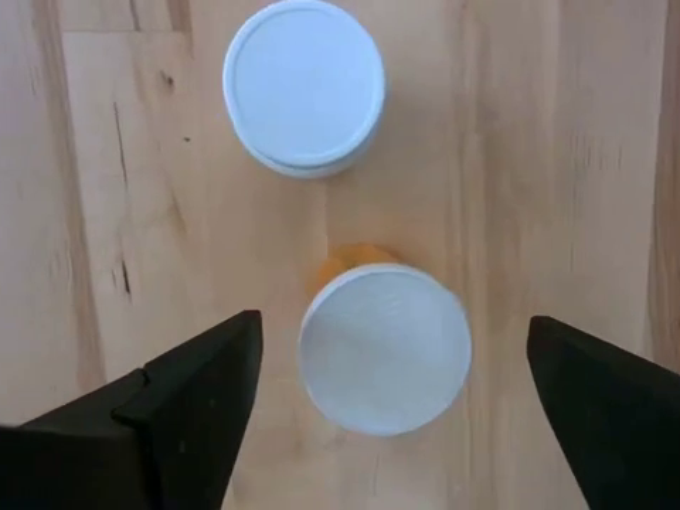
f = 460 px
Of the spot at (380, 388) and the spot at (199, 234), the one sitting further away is the spot at (199, 234).
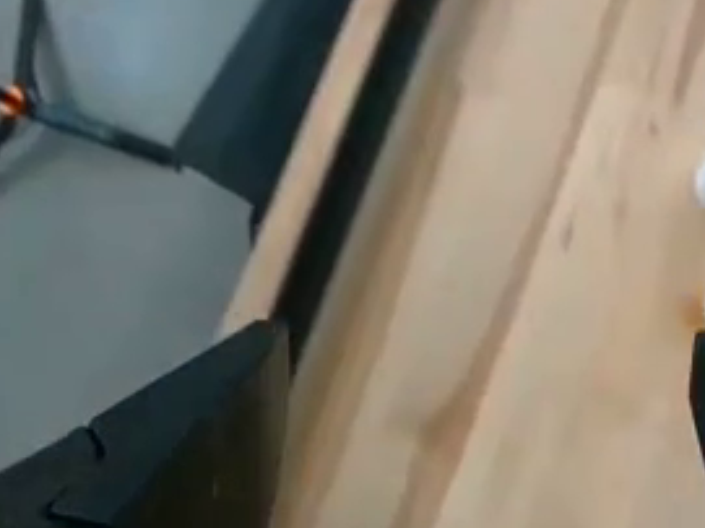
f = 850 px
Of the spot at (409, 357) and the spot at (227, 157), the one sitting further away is the spot at (227, 157).
